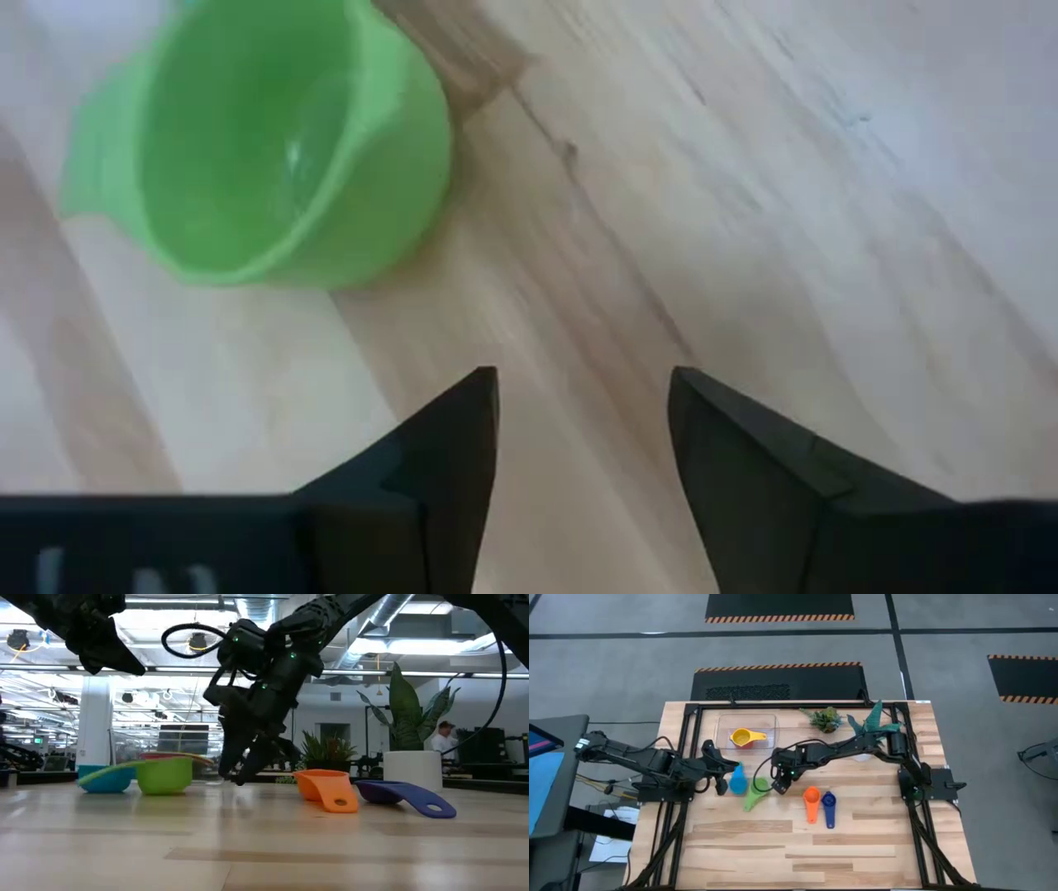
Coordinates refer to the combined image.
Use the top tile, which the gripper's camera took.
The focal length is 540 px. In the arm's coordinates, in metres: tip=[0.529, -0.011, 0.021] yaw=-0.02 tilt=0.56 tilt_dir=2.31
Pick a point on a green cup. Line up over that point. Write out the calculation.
Green cup: at (267, 139)
Going straight down, the gripper lands at: (612, 383)
Error right in the image ≈ -0.094 m
Error up in the image ≈ 0.064 m
Image right, in the arm's axes = (cos(yaw), sin(yaw)) = (cos(-0.02), sin(-0.02)) = (1.000, -0.020)
Image up, in the arm's axes = (-sin(yaw), cos(yaw)) = (0.020, 1.000)
Move = error right * image right + error up * image up = -0.094 * (1.000, -0.020) + 0.064 * (0.020, 1.000) = (-0.093, 0.066) m
Goal = tip + move = (0.529, -0.011) + (-0.093, 0.066) = (0.436, 0.055) m
Length of the move = sqrt((-0.093)^2 + 0.066^2) = 0.114 m
Lined up before moving (within 0.02 m)? 0.114 >= 0.02, so no
